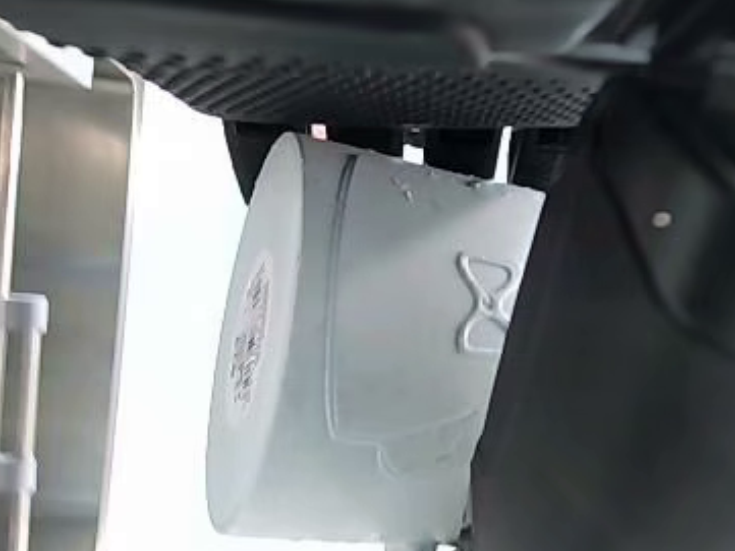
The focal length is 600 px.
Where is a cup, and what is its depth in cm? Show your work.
Position in the image: (345, 334)
Edges: (315, 538), (405, 161)
Size in the image = sqrt((405 - 315)**2 + (538 - 161)**2) = 388 px
Physical size ~ 5.8 cm
Depth = focal length * physical size / size in the image = 600 * 5.8 / 388 = 9.0 cm
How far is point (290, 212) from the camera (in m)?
0.088
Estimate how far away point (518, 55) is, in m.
0.051
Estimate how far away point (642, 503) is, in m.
0.053
